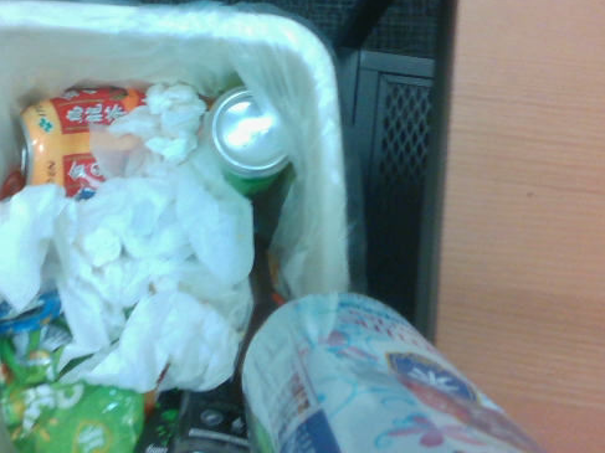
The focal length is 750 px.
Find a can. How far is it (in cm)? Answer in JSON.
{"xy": [242, 133], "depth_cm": 44.0}
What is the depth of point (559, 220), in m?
0.312
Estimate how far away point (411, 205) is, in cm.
67.1
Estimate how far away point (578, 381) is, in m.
0.302
